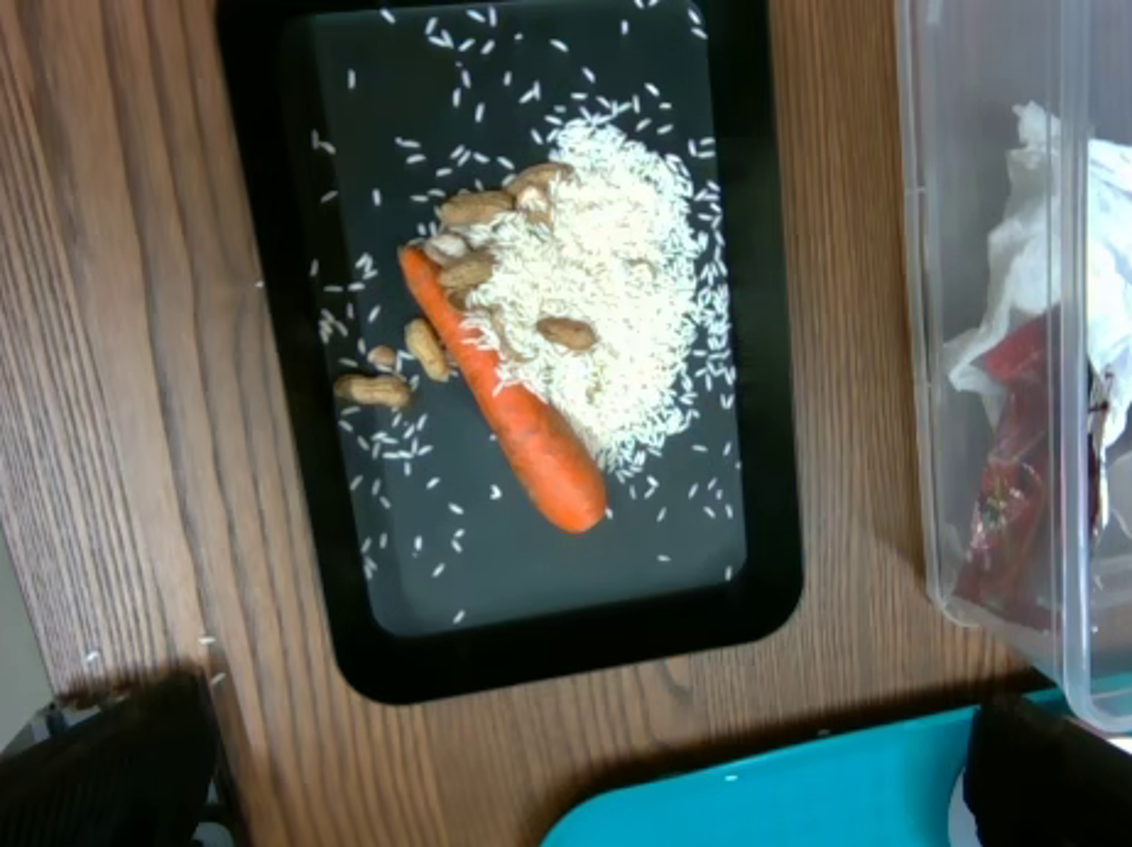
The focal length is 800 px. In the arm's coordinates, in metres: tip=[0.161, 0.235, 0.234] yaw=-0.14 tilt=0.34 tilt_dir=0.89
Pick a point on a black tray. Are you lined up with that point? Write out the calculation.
Black tray: pixel (545, 603)
Spot straight below the gripper: (486, 431)
Offset right in the picture ≈ 0.025 m
Offset up in the picture ≈ -0.076 m
Picture right, in the arm's axes = (cos(yaw), sin(yaw)) = (cos(-0.14), sin(-0.14)) = (0.990, -0.140)
Picture up, in the arm's axes = (-sin(yaw), cos(yaw)) = (0.140, 0.990)
Move = offset right * picture right + offset up * picture up = 0.025 * (0.990, -0.140) + (-0.076) * (0.140, 0.990) = (0.014, -0.079) m
Target = tip + move = (0.161, 0.235) + (0.014, -0.079) = (0.175, 0.156) m
Distance to move = sqrt(0.014^2 + (-0.079)^2) = 0.080 m
Lined up (within 0.02 m)? 0.080 >= 0.02, so no
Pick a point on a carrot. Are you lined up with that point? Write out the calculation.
Carrot: pixel (554, 468)
Spot straight below the gripper: (486, 431)
Offset right in the picture ≈ 0.026 m
Offset up in the picture ≈ -0.012 m
Picture right, in the arm's axes = (cos(yaw), sin(yaw)) = (cos(-0.14), sin(-0.14)) = (0.990, -0.140)
Picture up, in the arm's axes = (-sin(yaw), cos(yaw)) = (0.140, 0.990)
Move = offset right * picture right + offset up * picture up = 0.026 * (0.990, -0.140) + (-0.012) * (0.140, 0.990) = (0.024, -0.016) m
Target = tip + move = (0.161, 0.235) + (0.024, -0.016) = (0.185, 0.219) m
Distance to move = sqrt(0.024^2 + (-0.016)^2) = 0.029 m
Lined up (within 0.02 m)? 0.029 >= 0.02, so no
